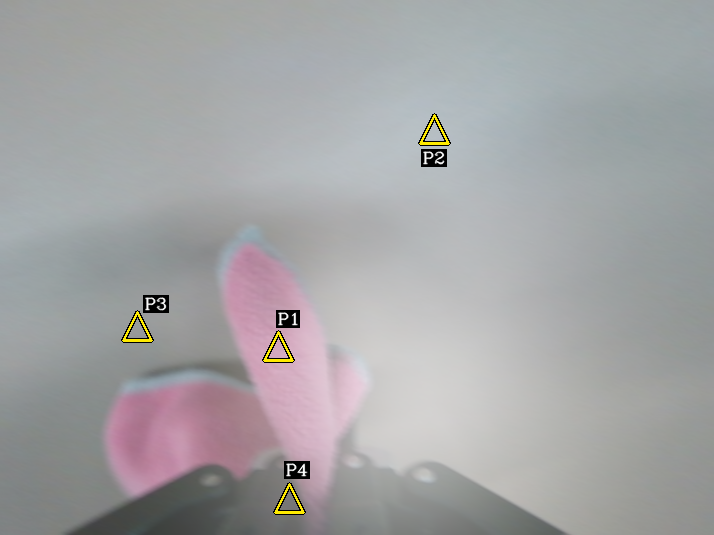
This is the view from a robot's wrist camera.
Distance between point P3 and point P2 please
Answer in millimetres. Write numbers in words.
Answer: one hundred sixty-four millimetres
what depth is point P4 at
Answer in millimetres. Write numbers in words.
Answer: ninety-eight millimetres
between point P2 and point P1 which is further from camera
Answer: point P2
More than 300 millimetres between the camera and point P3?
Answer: no
